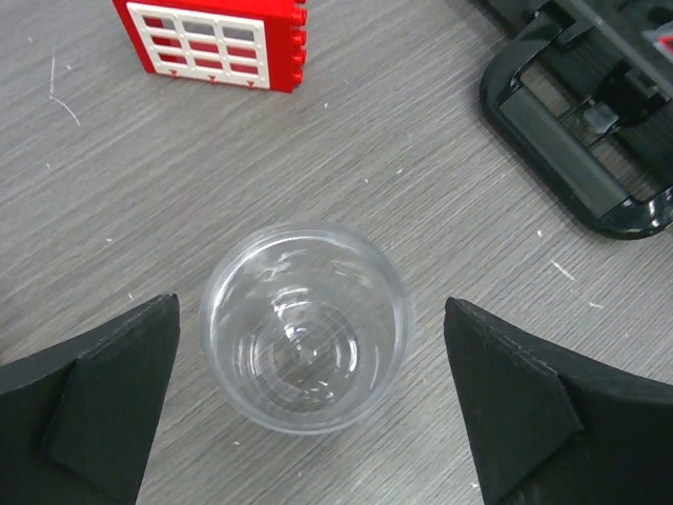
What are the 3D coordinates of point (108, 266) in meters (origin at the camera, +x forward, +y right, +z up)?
(0.249, -0.128, -0.008)

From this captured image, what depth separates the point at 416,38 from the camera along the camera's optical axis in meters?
0.313

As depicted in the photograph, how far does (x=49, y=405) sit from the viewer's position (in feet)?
0.249

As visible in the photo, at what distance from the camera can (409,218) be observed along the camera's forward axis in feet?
0.893

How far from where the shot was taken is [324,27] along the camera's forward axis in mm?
311

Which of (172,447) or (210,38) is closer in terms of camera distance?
(172,447)

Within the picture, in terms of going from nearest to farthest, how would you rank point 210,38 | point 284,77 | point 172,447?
point 172,447, point 210,38, point 284,77

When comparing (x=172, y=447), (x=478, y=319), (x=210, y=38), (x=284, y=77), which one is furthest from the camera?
(x=284, y=77)

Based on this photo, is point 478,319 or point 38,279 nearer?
point 478,319

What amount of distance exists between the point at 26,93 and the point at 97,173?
0.251ft

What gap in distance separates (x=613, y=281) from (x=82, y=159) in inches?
12.73

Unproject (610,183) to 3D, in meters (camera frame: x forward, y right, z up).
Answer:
(0.260, 0.154, 0.039)

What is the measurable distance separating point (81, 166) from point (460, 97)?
0.242 metres

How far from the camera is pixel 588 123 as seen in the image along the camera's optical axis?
271mm

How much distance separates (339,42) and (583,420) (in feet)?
0.952

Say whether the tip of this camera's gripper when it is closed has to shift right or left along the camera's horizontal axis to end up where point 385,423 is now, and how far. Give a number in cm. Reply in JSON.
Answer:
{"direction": "right", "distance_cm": 3.4}

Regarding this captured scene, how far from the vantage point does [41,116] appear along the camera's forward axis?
274mm

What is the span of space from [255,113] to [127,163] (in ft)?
0.274

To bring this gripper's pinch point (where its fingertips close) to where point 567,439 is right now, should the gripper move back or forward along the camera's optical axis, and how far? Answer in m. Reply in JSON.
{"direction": "back", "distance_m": 0.070}

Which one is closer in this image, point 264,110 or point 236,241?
point 236,241

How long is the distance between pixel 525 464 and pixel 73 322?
23.1cm

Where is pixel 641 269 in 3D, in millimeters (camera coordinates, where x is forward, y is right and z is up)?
(274, 180, -10)

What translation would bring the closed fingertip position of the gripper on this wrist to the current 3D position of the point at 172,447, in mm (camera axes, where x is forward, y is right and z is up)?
(75, -74, -79)

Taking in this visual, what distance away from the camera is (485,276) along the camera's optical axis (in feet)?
0.869

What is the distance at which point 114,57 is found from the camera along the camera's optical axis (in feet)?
0.954

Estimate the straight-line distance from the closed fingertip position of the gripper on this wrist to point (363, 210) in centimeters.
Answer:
13.2

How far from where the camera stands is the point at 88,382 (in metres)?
0.089
